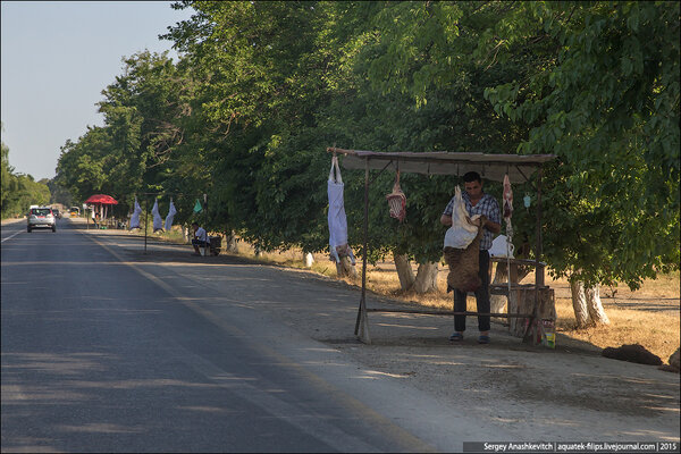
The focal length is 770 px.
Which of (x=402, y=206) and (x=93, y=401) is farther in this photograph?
(x=402, y=206)

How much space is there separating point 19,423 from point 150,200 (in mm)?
55569

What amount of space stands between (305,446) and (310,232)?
20279 mm

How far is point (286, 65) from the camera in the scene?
89.5 ft

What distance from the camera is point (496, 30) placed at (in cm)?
1108

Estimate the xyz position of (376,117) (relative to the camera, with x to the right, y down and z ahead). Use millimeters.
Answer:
(960, -2942, 20672)

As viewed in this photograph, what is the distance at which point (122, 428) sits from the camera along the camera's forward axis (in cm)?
579

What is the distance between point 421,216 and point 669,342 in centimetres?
792

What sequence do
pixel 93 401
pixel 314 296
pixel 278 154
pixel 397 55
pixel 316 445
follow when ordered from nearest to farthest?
pixel 316 445, pixel 93 401, pixel 397 55, pixel 314 296, pixel 278 154

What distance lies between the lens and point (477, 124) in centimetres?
1498

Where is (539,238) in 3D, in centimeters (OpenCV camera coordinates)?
(297, 18, 1149)

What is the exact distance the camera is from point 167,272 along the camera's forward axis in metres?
21.7

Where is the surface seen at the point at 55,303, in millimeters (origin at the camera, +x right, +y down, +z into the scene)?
(-5036, 1352, 13578)

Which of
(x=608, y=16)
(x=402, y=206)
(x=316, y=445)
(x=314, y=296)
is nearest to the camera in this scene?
(x=316, y=445)

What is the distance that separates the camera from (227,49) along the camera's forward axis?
2805 centimetres

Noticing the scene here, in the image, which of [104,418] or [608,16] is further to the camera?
[608,16]

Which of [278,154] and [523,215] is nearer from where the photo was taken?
[523,215]

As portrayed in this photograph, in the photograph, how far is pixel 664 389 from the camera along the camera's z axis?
8.13 metres

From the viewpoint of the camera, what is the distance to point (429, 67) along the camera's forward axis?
12.1 m

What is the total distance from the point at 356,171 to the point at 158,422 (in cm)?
1412

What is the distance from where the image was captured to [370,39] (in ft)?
73.0

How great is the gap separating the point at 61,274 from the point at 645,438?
56.2ft

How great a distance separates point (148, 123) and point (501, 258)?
53.6 metres
